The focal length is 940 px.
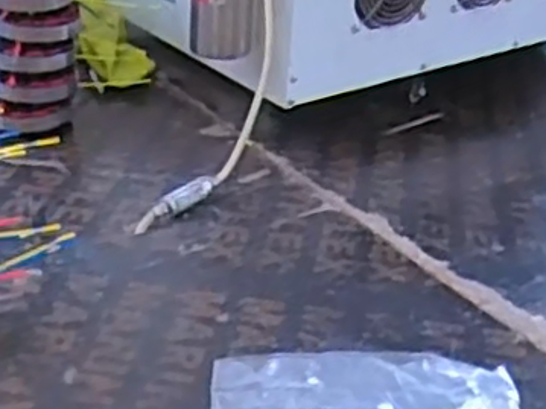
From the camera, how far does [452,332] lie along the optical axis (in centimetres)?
71.2

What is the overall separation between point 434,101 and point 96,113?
0.399 meters

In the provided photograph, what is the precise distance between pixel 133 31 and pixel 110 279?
0.466 metres

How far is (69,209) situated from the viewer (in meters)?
0.837

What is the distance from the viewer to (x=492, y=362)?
2.219 ft

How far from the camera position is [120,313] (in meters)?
0.711

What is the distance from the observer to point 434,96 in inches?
44.54

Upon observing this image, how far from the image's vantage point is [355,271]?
77.5cm

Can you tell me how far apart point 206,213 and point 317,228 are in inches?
3.96

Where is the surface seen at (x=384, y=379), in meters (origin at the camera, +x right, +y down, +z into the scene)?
(0.077, 0.118, 0.643)

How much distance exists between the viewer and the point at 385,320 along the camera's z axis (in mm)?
721

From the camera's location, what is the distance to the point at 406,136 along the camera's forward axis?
1.027 metres

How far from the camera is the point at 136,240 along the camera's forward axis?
0.796 metres

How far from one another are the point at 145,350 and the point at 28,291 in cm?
11.2

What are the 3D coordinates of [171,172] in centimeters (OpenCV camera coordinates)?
(-9.4, -3.2, 89.9)

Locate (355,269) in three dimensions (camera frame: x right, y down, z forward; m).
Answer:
(0.070, 0.053, 0.777)
